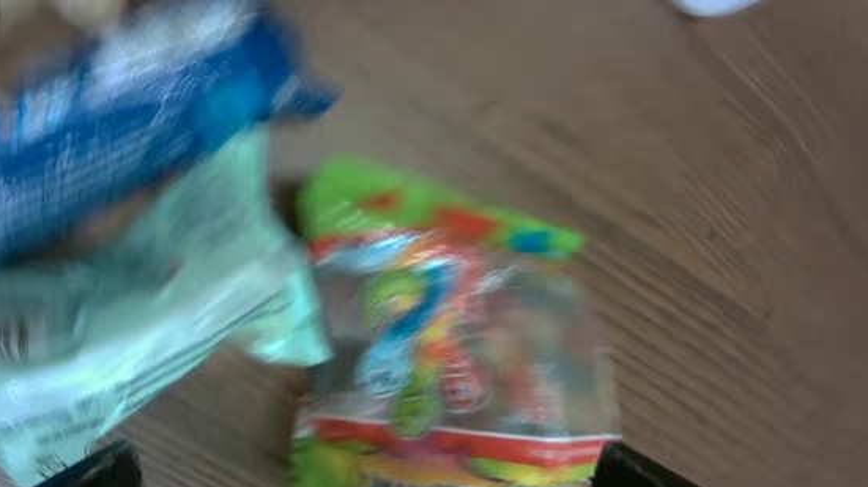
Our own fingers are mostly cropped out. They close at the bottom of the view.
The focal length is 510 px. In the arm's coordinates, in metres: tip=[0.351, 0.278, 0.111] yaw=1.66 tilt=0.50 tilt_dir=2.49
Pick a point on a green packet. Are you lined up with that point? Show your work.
Green packet: at (456, 420)
Spot straight below the gripper: (277, 362)
Error right in the image ≈ 0.057 m
Error up in the image ≈ -0.018 m
Image right, in the arm's axes = (cos(yaw), sin(yaw)) = (cos(1.66), sin(1.66)) = (-0.089, 0.996)
Image up, in the arm's axes = (-sin(yaw), cos(yaw)) = (-0.996, -0.089)
Move = error right × image right + error up × image up = 0.057 × (-0.089, 0.996) + (-0.018) × (-0.996, -0.089) = (0.013, 0.058) m
Goal = tip + move = (0.351, 0.278) + (0.013, 0.058) = (0.364, 0.336) m
Length of the move = √(0.013² + 0.058²) = 0.059 m
Lined up (within 0.02 m)? 0.059 ≥ 0.02, so no
